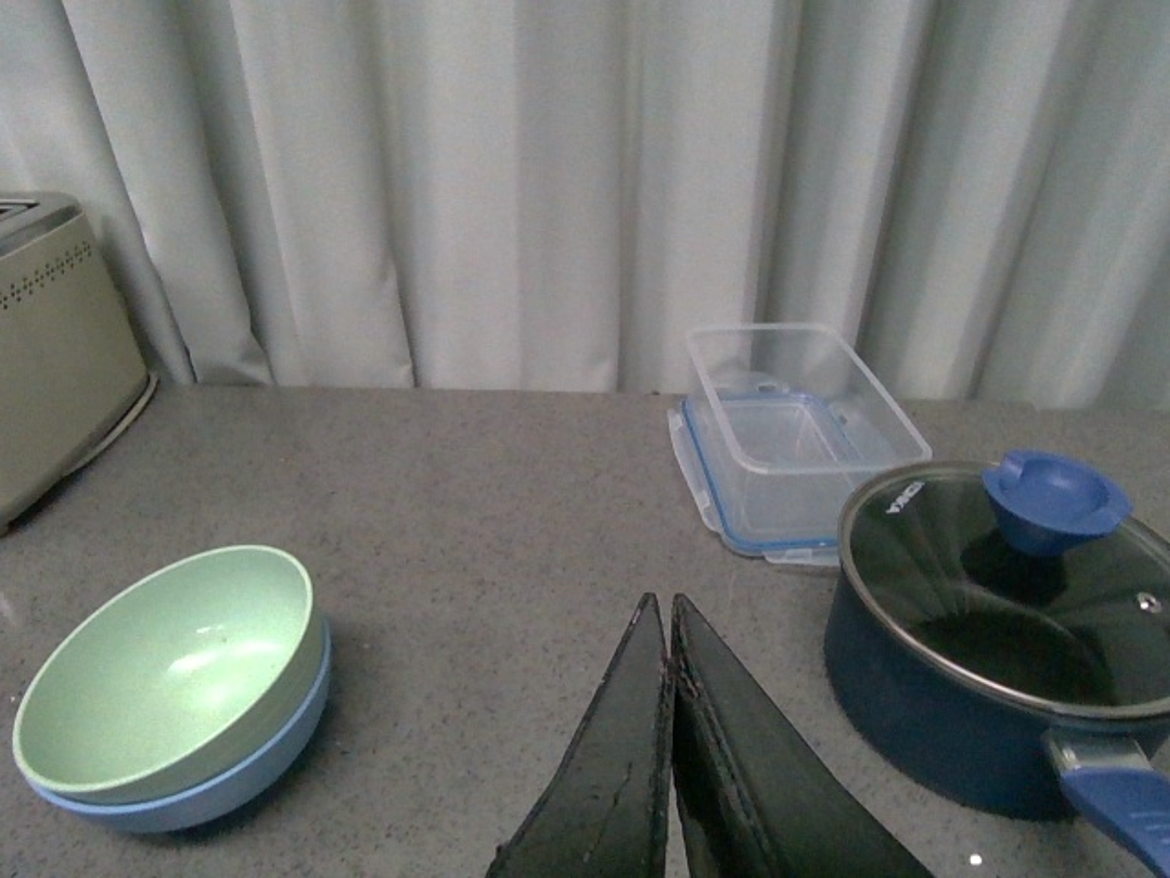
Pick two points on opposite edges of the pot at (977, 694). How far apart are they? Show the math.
Actual span: about 16.2 cm
Opposite edges: (997, 467), (997, 813)
Span in pixels = 813 - 467 = 346 px
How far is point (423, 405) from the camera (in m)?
0.686
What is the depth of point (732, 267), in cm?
62.0
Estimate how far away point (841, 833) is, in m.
0.061
